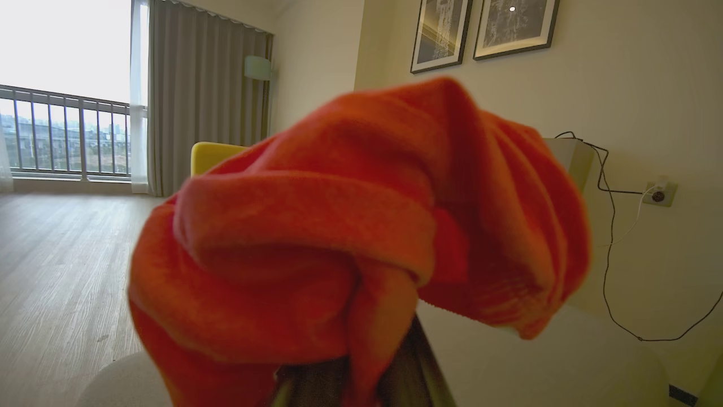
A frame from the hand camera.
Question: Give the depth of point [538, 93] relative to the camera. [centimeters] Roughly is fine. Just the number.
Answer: 134

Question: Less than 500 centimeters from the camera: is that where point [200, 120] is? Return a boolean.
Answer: true

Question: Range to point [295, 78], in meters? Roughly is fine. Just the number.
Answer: 2.89

